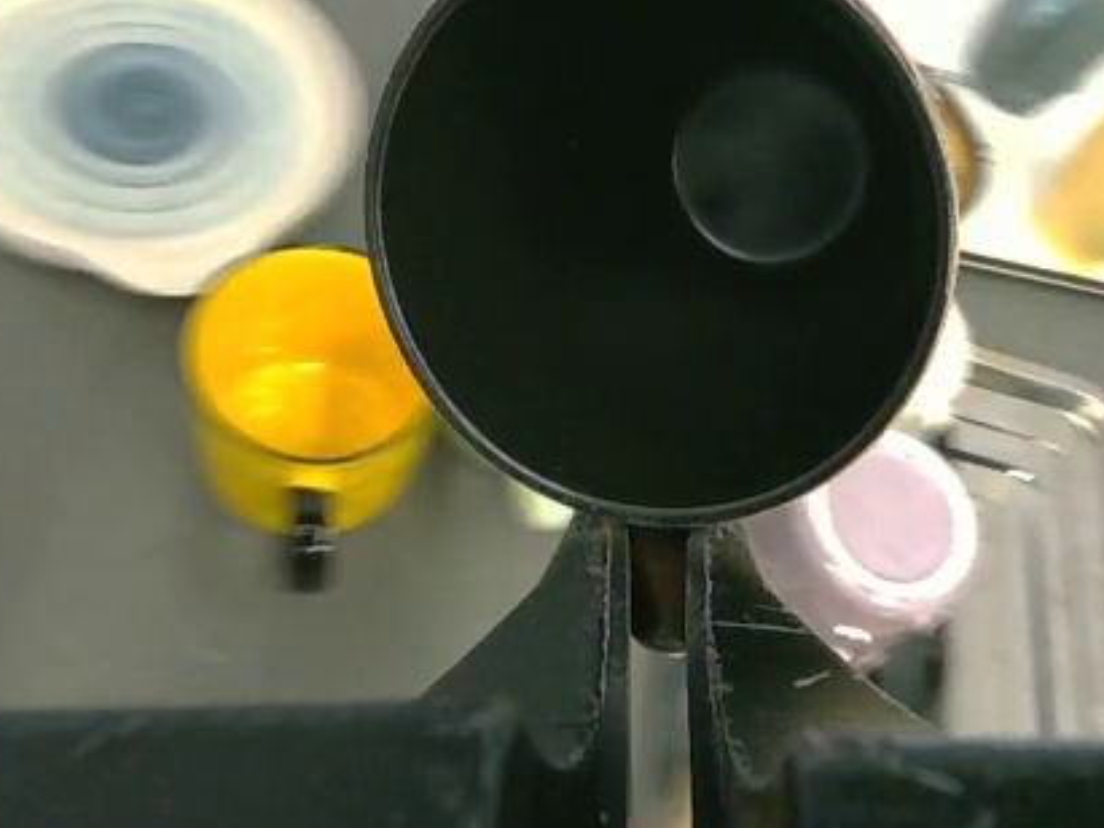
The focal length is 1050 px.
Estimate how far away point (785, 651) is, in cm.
9.0
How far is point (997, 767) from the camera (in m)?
0.033
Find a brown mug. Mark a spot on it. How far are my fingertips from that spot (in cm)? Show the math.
Where the fingertips would meet: pixel (667, 524), depth ≈ 14.9 cm
Brown mug: pixel (662, 216), depth ≈ 15.4 cm
Forward = object depth - fingertip depth = 15.4 - 14.9 = 0.5 cm
Right of the fingertips ≈ -0.1 cm
Down from the fingertips ≈ -4.4 cm
Straight-line distance = √(forward² + right² + down²) = √(0.5² + (-0.1)² + (-4.4)²) = 4.4 cm
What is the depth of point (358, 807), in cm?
3.2
